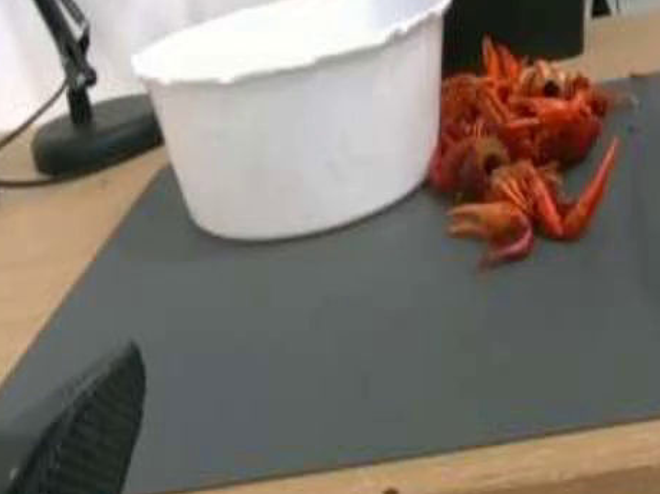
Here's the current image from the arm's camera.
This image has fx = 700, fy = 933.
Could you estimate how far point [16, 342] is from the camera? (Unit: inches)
17.0 in
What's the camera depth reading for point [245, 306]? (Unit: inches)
16.0 in
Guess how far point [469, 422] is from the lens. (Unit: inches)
11.3 in
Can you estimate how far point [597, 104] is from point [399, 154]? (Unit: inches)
6.6 in
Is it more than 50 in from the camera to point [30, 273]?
no
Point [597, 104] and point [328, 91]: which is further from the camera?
point [597, 104]
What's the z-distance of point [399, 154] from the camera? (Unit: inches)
18.4 in
